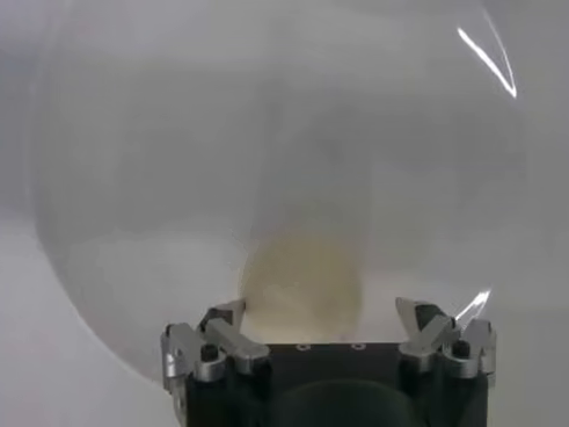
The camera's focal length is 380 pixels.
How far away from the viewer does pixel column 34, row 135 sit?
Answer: 22.2 cm
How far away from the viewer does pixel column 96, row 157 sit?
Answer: 22.4 cm
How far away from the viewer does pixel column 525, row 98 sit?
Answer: 27.7 cm
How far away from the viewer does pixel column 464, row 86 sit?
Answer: 26.0 cm
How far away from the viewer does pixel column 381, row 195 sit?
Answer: 26.0 cm
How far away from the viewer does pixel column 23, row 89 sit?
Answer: 22.4 cm
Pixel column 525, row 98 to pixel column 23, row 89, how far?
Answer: 33.3 cm
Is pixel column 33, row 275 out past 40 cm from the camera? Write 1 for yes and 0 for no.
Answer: 0
